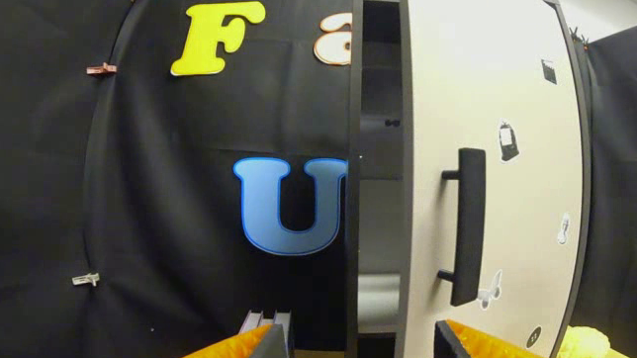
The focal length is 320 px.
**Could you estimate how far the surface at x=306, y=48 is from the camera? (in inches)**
34.5 inches.

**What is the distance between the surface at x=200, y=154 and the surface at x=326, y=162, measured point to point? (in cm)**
35.6 centimeters.

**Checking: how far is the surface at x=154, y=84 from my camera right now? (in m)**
0.852 meters.

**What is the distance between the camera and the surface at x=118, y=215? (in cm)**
82.7 centimeters.

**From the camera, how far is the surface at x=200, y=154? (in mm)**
843 millimeters.

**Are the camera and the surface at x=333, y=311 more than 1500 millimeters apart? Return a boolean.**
False

